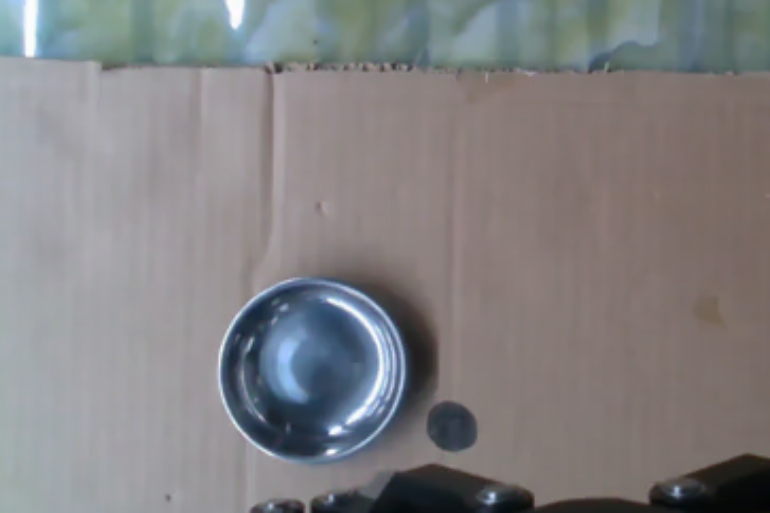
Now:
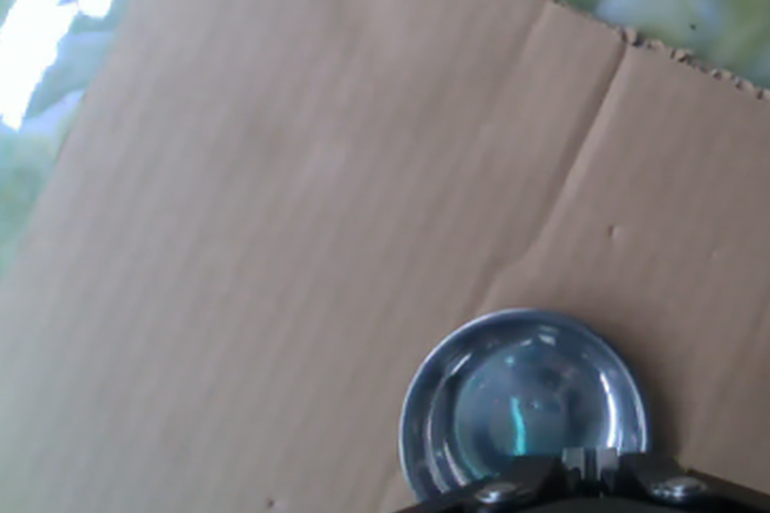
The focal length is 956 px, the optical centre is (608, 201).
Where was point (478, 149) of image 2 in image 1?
[200, 192]
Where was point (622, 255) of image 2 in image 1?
[334, 220]
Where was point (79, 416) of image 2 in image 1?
[9, 497]
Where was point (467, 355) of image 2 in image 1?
[253, 335]
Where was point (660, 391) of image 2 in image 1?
[406, 302]
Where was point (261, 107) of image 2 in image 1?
[37, 229]
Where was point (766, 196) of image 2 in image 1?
[416, 136]
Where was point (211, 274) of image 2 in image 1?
[54, 360]
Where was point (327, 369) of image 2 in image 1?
[164, 389]
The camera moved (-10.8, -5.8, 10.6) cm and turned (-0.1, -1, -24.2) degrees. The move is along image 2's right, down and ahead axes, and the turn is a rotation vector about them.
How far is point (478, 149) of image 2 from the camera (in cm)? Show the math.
In image 1: (200, 192)
Lens distortion: small
Corrected for the turn = (200, 192) rotated by (0.1, 1, 24.2) degrees = (259, 29)
Parallax in x = 259 - 478 = -219 px
Pixels from centre = 259 - 608 = -349 px
Depth = (focal length * move right - pixels from centre * move ahead) / parallax = (956 * (-10.8) - (-349) * 10.6) / (-219) = (-10324.8 - (-3699.4)) / (-219) = -6625.4 / (-219) = 30.3 cm
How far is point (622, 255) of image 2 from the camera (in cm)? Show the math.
In image 1: (334, 220)
Lens distortion: small
Corrected for the turn = (334, 220) rotated by (0.1, 1, 24.2) degrees = (368, 108)
Parallax in x = 368 - 622 = -254 px
Pixels from centre = 368 - 608 = -240 px
Depth = (focal length * move right - pixels from centre * move ahead) / parallax = (956 * (-10.8) - (-240) * 10.6) / (-254) = (-10324.8 - (-2544)) / (-254) = -7780.8 / (-254) = 30.6 cm
